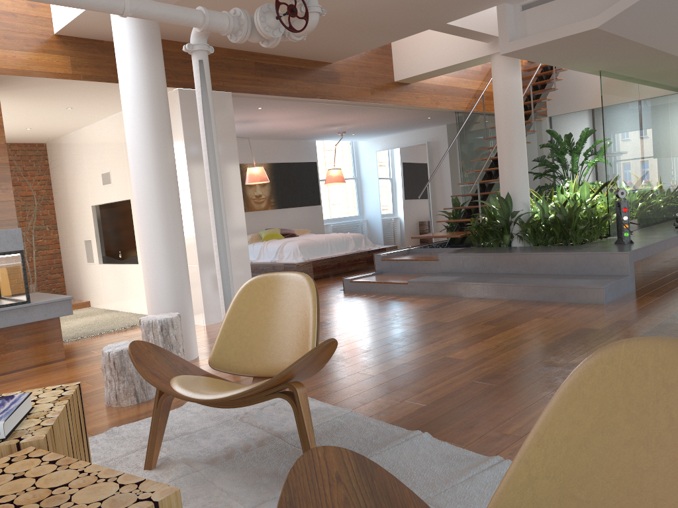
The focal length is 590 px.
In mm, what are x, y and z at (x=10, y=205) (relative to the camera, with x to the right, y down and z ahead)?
(-2514, -372, 4491)

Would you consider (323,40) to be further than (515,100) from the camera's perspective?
No

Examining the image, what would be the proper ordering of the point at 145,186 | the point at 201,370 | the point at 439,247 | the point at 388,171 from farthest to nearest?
the point at 388,171 → the point at 439,247 → the point at 145,186 → the point at 201,370

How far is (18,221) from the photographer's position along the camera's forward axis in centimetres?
749

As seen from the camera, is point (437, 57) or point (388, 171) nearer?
point (437, 57)

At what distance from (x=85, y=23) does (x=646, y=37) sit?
4.85 m

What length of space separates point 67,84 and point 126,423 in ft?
10.5

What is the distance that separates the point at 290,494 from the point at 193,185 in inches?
188

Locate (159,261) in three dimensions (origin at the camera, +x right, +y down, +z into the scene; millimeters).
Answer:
(-1292, 55, 4220)

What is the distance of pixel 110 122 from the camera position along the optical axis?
6.58m

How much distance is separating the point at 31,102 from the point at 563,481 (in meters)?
5.78

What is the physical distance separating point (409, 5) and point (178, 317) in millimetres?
3313

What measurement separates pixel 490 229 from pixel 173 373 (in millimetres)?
4939

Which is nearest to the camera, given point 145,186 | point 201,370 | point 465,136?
point 201,370

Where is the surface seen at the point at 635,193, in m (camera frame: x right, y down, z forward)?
(3.72, -0.76, 7.35)

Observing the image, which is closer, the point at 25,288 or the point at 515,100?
the point at 25,288

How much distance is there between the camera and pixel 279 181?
10.9m

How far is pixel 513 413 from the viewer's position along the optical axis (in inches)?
108

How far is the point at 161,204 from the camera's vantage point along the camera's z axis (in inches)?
166

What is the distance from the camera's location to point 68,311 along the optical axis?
477cm

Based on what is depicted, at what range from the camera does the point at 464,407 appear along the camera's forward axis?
2861mm

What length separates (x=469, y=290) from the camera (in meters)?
5.84

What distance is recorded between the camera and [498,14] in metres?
5.36
